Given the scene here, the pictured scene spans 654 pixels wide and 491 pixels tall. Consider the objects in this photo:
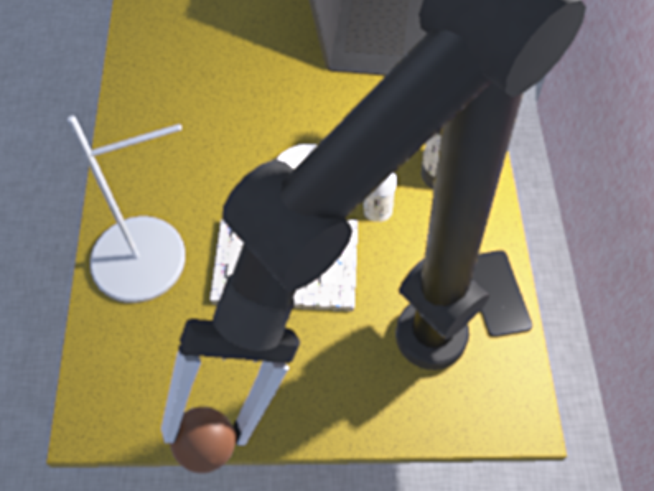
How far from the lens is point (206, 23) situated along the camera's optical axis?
1550 mm

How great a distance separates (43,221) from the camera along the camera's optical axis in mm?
2124

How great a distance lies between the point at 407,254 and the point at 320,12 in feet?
1.52

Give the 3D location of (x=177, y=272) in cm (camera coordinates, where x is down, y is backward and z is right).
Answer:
(4.5, -126.5, -24.9)

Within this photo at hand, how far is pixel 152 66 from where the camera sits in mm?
1498

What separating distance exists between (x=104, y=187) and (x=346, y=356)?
44.9cm

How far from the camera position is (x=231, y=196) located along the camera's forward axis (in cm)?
68.8

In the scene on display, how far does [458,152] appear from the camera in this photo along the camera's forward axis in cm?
72.3

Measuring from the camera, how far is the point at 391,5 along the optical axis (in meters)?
1.55

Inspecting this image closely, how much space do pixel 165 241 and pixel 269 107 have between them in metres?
0.34

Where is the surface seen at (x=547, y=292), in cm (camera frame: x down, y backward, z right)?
(11.6, -201.0, 55.1)

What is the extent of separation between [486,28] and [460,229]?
314 mm

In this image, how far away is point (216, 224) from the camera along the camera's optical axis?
1.32 m

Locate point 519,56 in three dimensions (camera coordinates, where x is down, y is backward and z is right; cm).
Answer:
(-13.5, -56.0, 13.6)

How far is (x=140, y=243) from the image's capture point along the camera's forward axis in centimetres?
129.2

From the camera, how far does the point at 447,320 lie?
104.0cm
